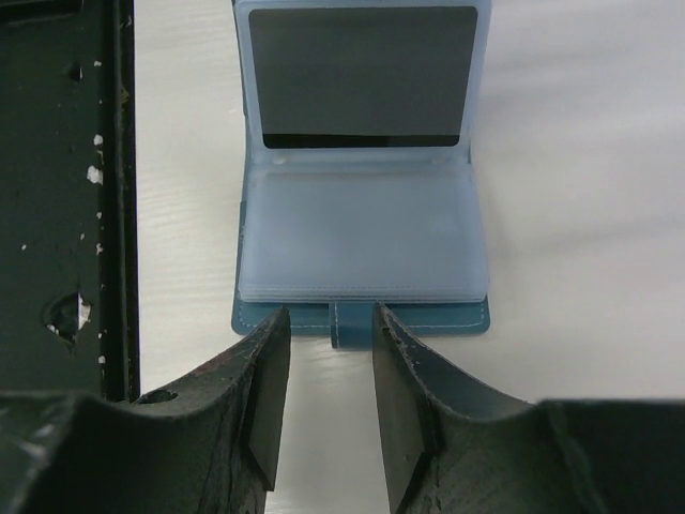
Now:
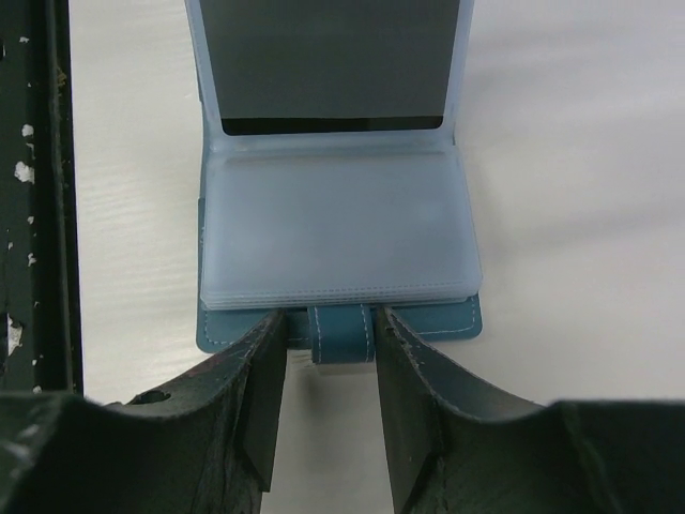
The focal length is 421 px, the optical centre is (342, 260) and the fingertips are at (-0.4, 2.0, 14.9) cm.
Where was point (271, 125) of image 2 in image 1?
[306, 136]
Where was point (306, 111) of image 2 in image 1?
[337, 125]
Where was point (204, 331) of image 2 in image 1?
[239, 316]
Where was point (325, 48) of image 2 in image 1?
[354, 71]
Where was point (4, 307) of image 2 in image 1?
[76, 288]
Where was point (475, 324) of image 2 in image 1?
[484, 321]
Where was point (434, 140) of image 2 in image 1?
[450, 157]
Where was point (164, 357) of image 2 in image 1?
[207, 335]
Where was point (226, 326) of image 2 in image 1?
[258, 314]
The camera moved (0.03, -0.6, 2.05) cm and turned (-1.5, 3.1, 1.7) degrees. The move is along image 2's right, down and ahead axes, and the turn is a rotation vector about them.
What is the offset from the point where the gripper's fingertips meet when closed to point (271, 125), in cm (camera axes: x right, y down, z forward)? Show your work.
In image 1: (306, 136)
Lens distortion: small
With the camera's turn undone = (306, 136) rotated by (1.5, -3.1, -1.7) degrees = (279, 125)
Shift in x = 279 - 271 = 8 px, too small to triangulate
Depth by eye ≈ 15.9 cm
Right of the camera = (x - centre x) · depth / focal length = (271 - 342) · 15.9 / 421 = -2.7 cm
Down from the camera = (y - centre y) · depth / focal length = (125 - 260) · 15.9 / 421 = -5.1 cm
Offset = (right, down, depth) - fingertips = (-2.7, -5.1, 15.9) - (-0.4, 2.0, 14.9) = (-2.3, -7.1, 1.0) cm
Between the fingers? no
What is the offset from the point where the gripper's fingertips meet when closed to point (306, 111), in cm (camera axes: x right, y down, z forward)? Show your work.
In image 1: (337, 125)
Lens distortion: small
With the camera's turn undone = (337, 125) rotated by (1.5, -3.1, -1.7) degrees = (310, 113)
Shift in x = 310 - 306 = 4 px, too small to triangulate
Depth by eye ≈ 15.7 cm
Right of the camera = (x - centre x) · depth / focal length = (306 - 342) · 15.7 / 421 = -1.3 cm
Down from the camera = (y - centre y) · depth / focal length = (111 - 260) · 15.7 / 421 = -5.6 cm
Offset = (right, down, depth) - fingertips = (-1.3, -5.6, 15.7) - (-0.4, 2.0, 14.9) = (-0.9, -7.6, 0.8) cm
Between the fingers? no
